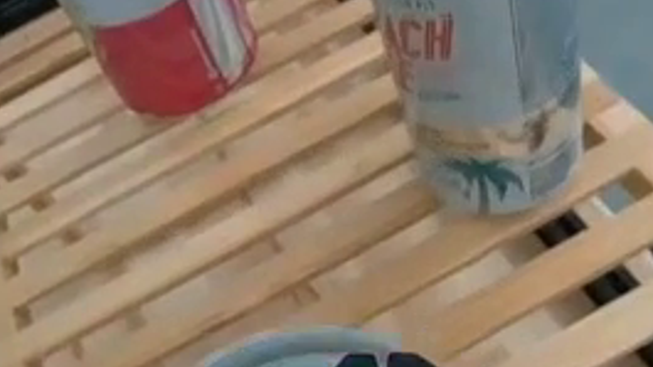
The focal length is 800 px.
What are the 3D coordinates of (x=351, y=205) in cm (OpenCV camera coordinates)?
(0.9, 0.9, 29.8)

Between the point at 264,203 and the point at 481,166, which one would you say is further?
the point at 264,203

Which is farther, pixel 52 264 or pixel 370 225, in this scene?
pixel 52 264

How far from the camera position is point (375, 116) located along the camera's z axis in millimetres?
321

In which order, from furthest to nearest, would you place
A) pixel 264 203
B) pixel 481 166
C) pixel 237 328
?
pixel 264 203 → pixel 237 328 → pixel 481 166

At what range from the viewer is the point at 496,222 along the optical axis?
0.886ft

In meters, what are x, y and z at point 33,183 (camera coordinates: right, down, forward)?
(-0.126, 0.000, 0.345)

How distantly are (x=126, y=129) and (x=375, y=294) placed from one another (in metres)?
0.144

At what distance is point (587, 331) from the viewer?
23.7 cm

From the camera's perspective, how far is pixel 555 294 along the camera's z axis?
0.816 feet

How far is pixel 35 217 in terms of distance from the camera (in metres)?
0.332

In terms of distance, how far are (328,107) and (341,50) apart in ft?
0.108

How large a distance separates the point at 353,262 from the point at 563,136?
0.082 m

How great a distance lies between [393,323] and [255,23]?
0.172 meters

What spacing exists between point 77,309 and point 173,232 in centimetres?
4.7

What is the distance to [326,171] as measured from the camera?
30.7 cm

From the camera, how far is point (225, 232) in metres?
0.299

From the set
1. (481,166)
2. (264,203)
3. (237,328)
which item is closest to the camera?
(481,166)

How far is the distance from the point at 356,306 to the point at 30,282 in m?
0.133

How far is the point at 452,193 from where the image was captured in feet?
0.878

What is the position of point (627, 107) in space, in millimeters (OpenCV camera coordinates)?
(107, -27, 290)

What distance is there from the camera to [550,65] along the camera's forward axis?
0.743ft
